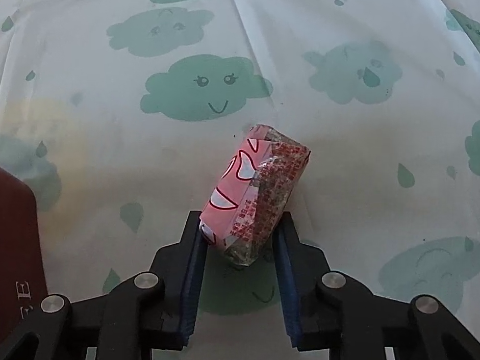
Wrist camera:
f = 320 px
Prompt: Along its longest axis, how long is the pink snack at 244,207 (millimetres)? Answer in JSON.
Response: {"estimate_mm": 47}

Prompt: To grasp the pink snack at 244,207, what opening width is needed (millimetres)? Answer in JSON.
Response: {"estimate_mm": 25}

